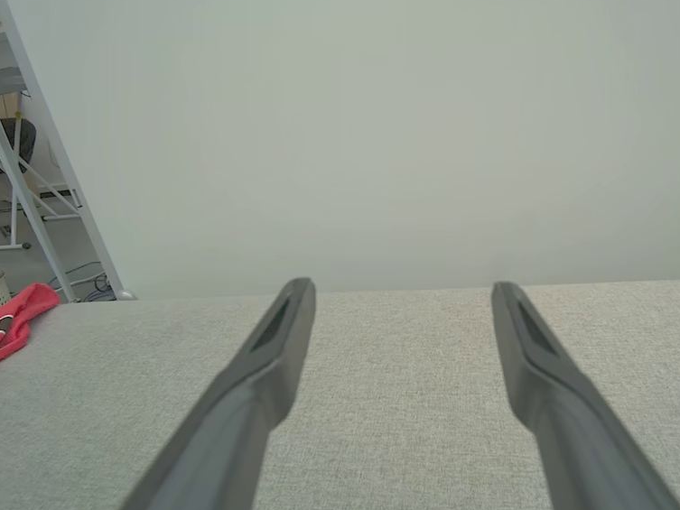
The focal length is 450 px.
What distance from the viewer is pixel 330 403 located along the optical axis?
33.4 cm

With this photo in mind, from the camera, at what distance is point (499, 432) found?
279 mm

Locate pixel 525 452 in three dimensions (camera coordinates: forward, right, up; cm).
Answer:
(26.2, 11.4, -12.2)

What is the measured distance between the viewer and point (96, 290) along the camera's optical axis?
1.616m

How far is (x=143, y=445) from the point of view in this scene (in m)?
0.332

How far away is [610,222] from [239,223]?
59.3 centimetres

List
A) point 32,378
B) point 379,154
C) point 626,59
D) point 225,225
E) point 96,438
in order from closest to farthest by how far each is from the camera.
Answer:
1. point 96,438
2. point 32,378
3. point 626,59
4. point 379,154
5. point 225,225

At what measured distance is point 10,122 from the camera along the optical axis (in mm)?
2379

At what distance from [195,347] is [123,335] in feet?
0.356

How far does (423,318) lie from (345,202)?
1.073ft

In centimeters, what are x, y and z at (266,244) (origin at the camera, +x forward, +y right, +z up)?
(78.7, -12.5, 1.9)

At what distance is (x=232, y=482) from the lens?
0.068 m

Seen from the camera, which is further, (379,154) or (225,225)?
(225,225)

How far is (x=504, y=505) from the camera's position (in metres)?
0.237

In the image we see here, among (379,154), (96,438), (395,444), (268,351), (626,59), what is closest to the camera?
(268,351)

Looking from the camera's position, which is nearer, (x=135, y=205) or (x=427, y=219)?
(x=427, y=219)

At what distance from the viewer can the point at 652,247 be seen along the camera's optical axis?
61.1cm

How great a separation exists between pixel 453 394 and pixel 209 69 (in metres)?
0.589

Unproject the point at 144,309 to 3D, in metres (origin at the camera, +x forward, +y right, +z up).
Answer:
(0.568, -0.237, -0.066)

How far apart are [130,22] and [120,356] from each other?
506 millimetres

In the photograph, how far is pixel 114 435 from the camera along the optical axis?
0.347 m

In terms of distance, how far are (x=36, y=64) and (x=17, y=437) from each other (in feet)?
2.109

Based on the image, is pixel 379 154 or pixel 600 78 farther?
pixel 379 154
